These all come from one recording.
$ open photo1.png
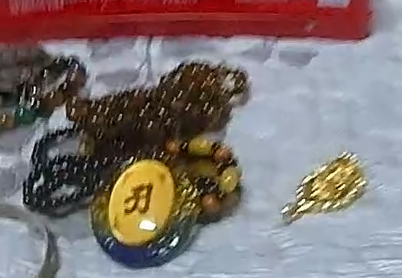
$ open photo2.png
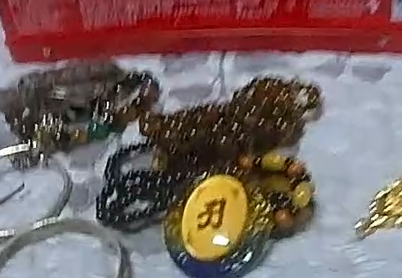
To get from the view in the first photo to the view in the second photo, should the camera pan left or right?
left
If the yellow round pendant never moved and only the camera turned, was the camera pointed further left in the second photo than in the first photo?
yes
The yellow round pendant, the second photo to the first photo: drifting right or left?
left
